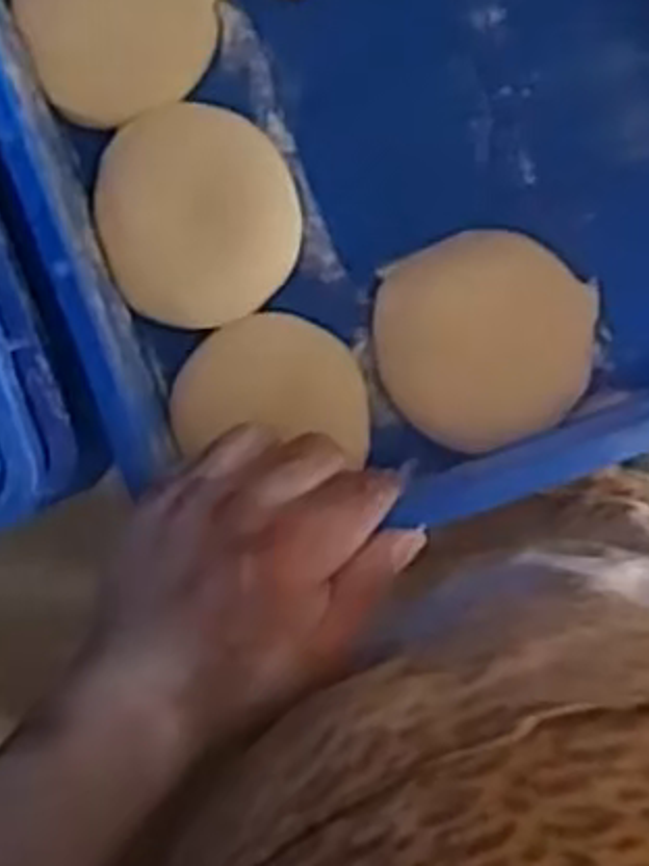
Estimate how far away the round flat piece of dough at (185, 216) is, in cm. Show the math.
Edge pixels: (195, 102), (195, 330)
Physical span ≈ 9.9 cm
Apparent span = 330 - 102 = 228 px
Focal length ≈ 1330 px
Depth = focal length * physical span / apparent span = 1330 * 9.9 / 228 = 57.8 cm
